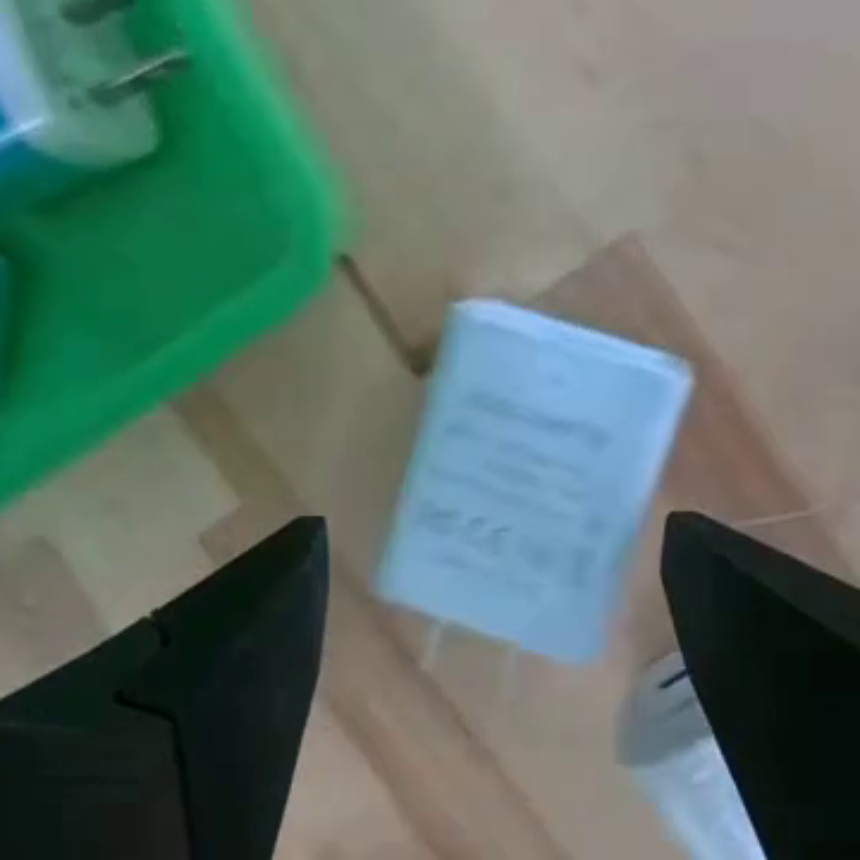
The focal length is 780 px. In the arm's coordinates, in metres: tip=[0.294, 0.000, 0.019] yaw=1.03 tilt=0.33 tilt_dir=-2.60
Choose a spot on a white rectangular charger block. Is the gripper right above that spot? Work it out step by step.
White rectangular charger block: pixel (538, 481)
Going straight down, the gripper lands at: (520, 547)
Offset right in the image ≈ 0.002 m
Offset up in the image ≈ 0.010 m
Image right, in the arm's axes = (cos(yaw), sin(yaw)) = (cos(1.03), sin(1.03)) = (0.515, 0.857)
Image up, in the arm's axes = (-sin(yaw), cos(yaw)) = (-0.857, 0.515)
Move = offset right × image right + offset up × image up = 0.002 × (0.515, 0.857) + 0.010 × (-0.857, 0.515) = (-0.008, 0.007) m
New position = tip + move = (0.294, 0.000) + (-0.008, 0.007) = (0.286, 0.007) m
Distance to move = √((-0.008)² + 0.007²) = 0.011 m
Lined up (within 0.02 m)? 0.011 < 0.02, so yes
